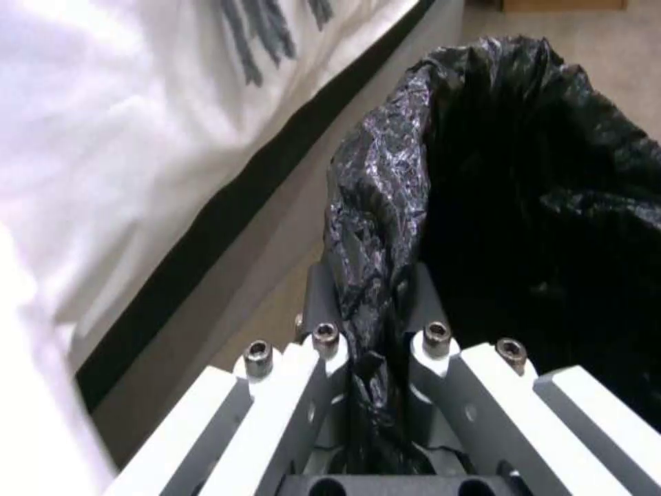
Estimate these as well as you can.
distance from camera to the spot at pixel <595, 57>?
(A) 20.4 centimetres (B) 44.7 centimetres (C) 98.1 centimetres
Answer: (C)
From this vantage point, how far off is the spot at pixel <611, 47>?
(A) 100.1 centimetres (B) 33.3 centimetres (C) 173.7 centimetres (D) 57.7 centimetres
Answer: (A)
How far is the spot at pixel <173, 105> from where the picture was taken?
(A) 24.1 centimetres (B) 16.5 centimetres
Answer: (A)
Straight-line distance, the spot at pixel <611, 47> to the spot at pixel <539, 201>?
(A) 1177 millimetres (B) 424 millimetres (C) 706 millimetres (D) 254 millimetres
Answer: (A)
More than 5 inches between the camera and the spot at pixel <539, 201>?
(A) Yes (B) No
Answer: (A)
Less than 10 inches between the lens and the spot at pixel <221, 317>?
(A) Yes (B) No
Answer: (B)
